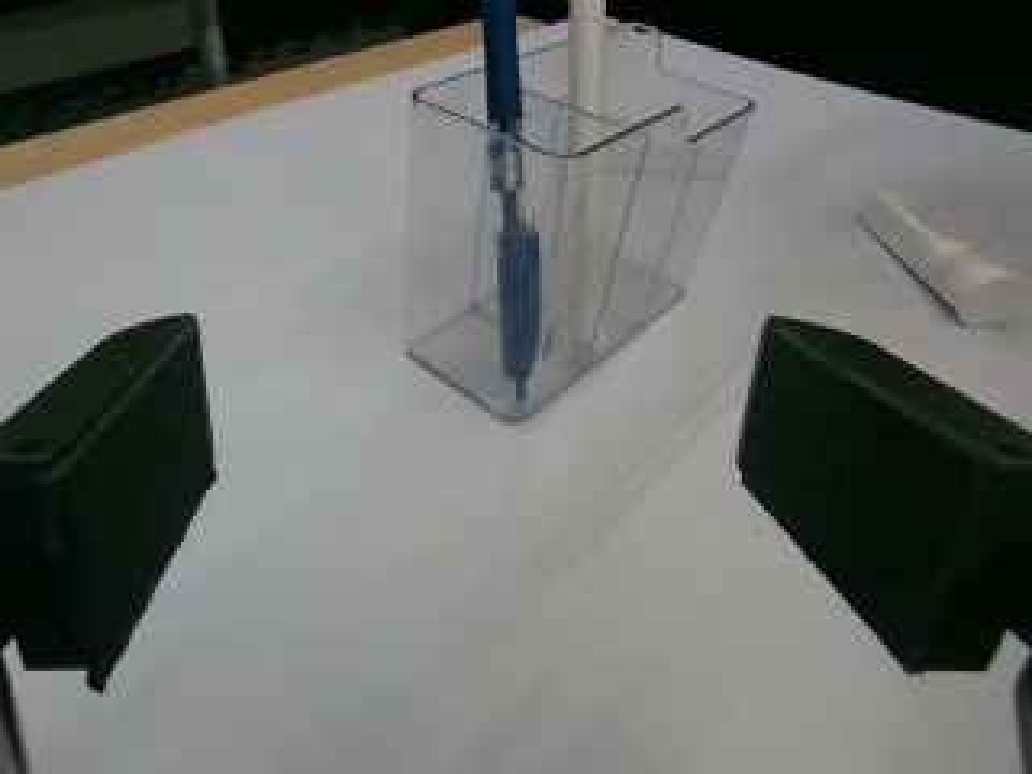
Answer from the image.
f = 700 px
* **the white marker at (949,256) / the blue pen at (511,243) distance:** 233 mm
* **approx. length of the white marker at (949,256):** 88 mm
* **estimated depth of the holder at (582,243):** 214 mm
